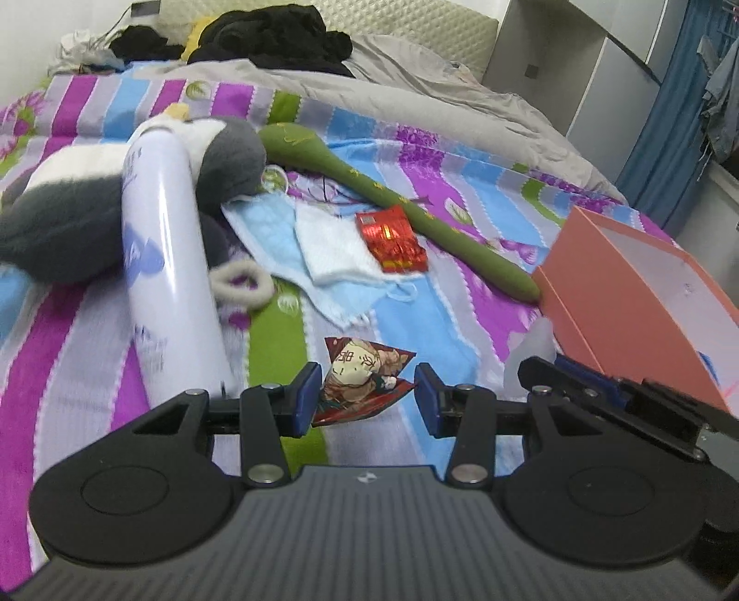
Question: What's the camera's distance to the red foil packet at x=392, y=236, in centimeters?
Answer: 38.0 centimeters

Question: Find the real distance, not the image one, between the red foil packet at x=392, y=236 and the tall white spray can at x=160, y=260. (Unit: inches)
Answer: 9.8 inches

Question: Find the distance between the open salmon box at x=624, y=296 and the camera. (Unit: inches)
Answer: 10.0 inches

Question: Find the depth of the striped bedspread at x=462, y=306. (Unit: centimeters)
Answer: 34.0 centimeters

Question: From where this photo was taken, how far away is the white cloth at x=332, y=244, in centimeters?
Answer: 35.1 centimeters

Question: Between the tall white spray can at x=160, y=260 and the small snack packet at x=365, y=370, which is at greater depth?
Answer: The tall white spray can

